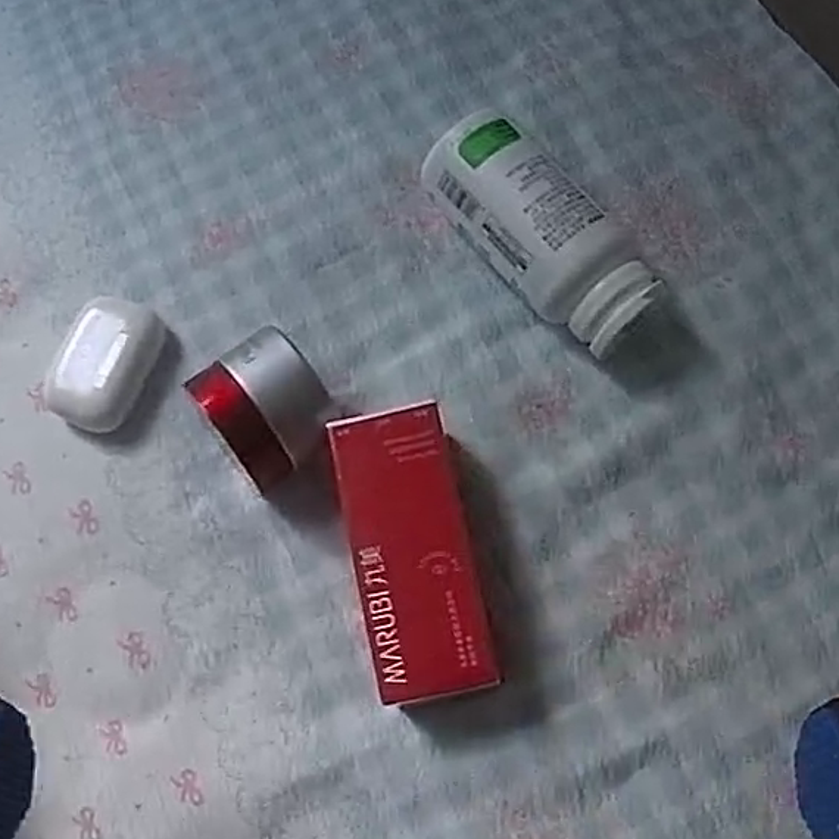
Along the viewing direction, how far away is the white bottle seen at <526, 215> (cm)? 34
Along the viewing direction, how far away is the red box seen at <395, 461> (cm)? 32
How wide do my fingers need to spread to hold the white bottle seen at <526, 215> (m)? 0.05
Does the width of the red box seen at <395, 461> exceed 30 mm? yes
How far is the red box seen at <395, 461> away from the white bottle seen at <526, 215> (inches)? 4
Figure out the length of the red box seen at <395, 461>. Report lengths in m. 0.10
